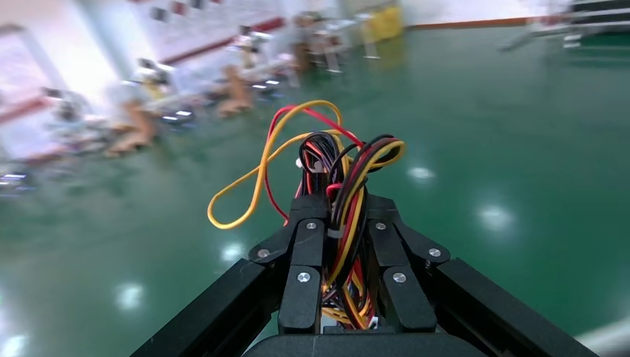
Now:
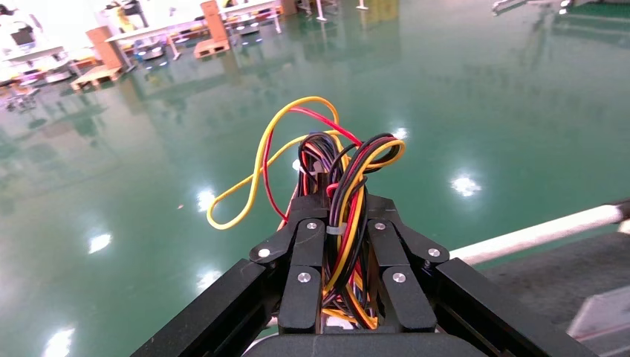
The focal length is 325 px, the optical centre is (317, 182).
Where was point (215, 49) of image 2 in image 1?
[238, 108]
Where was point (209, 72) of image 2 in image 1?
[233, 129]
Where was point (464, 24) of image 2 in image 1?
[473, 64]
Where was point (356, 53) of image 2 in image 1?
[371, 101]
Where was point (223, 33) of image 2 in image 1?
[244, 92]
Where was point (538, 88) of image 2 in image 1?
[560, 122]
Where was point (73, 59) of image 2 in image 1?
[108, 128]
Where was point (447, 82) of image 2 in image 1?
[465, 123]
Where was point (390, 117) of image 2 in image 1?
[413, 163]
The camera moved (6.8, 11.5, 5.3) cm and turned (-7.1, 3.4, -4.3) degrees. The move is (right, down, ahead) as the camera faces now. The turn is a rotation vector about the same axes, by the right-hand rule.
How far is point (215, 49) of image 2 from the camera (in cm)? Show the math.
Match in image 1: (238, 108)
Lens distortion: small
Without the rotation = (238, 108) rotated by (7.1, -3.4, 4.3) degrees = (221, 56)
Shift in y = 56 − 49 = 7 px, too small to triangulate
Estimated depth ≈ 663.2 cm
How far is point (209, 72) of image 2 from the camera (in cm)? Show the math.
Match in image 1: (233, 129)
Lens distortion: small
Without the rotation = (233, 129) rotated by (7.1, -3.4, 4.3) degrees = (215, 78)
Shift in x = 215 − 209 = 6 px, too small to triangulate
Estimated depth ≈ 529.3 cm
